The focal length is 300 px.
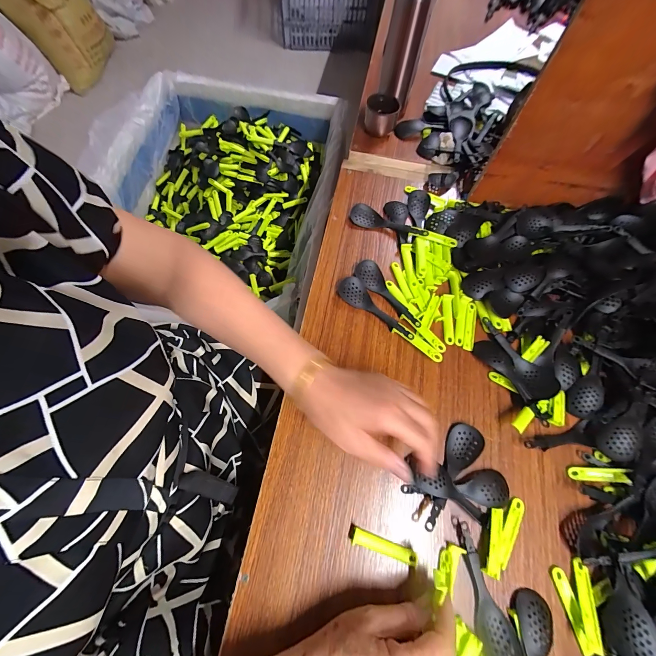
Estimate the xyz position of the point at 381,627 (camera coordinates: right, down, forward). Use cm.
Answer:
(4.9, 27.4, 27.1)

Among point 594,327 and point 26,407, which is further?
point 594,327

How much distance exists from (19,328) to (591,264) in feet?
2.13

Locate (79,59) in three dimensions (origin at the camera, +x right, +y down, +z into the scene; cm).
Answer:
(-133.6, -144.3, 159.1)

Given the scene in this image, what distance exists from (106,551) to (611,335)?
61.1 cm

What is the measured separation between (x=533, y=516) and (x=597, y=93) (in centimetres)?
52.2

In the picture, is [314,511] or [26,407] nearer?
[26,407]

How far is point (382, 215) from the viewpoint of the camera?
50.7 cm

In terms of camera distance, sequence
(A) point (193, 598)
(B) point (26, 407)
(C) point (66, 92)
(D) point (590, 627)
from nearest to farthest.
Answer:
1. (B) point (26, 407)
2. (D) point (590, 627)
3. (A) point (193, 598)
4. (C) point (66, 92)

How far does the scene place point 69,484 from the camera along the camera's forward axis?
7.12 inches

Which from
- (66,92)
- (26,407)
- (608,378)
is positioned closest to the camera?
(26,407)

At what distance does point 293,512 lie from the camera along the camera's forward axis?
0.34 m

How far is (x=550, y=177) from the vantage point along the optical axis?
1.520 feet

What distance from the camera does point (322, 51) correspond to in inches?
81.59

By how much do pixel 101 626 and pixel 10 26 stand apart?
2.35 meters

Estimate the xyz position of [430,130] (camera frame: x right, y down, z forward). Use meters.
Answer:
(0.204, -0.394, 0.591)

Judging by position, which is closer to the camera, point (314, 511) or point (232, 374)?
point (314, 511)

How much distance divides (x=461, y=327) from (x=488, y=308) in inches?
2.25

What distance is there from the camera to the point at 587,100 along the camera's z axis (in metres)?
0.37

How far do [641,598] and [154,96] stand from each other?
1.44m

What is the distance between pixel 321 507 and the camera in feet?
1.13

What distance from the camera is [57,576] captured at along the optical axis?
173 millimetres

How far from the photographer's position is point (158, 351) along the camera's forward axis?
0.26 m
